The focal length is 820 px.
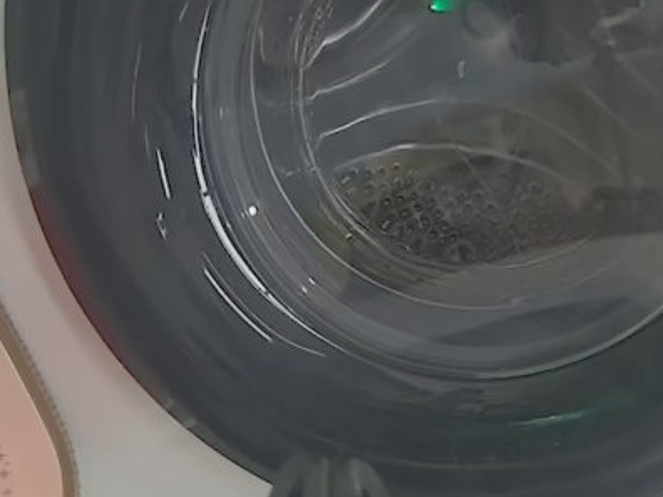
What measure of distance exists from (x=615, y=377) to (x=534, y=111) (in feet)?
0.536

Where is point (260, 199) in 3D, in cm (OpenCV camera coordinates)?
(-4.3, -2.8, 51.8)

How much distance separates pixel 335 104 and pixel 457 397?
195 mm

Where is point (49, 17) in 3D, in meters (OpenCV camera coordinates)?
(-0.148, -0.120, 0.454)

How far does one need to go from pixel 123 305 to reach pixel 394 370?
6.64 inches

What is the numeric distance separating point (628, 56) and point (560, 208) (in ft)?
0.295

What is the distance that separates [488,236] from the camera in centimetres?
52.0

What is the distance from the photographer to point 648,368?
18.64 inches

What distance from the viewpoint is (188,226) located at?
0.485 metres

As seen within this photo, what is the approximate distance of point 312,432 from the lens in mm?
493

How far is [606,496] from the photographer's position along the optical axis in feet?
1.531

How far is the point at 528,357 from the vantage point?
499 millimetres

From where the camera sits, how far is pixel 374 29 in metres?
0.513

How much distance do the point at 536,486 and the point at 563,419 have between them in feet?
0.143

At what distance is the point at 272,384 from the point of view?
0.493 m

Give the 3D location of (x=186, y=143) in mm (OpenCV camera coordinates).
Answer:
(-83, -59, 489)

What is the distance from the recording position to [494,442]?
49.4 centimetres

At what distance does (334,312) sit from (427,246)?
7.3 centimetres
